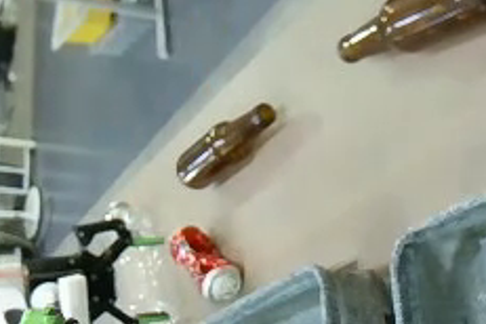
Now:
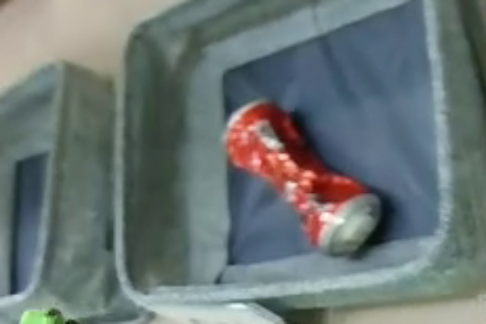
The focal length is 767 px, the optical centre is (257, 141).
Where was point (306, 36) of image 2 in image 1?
out of view
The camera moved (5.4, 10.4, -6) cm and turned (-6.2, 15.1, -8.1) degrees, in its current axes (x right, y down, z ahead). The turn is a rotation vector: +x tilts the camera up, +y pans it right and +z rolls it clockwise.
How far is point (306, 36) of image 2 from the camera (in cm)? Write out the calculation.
Match in image 1: out of view, so can't triangulate
Estimated depth ≈ 57.4 cm
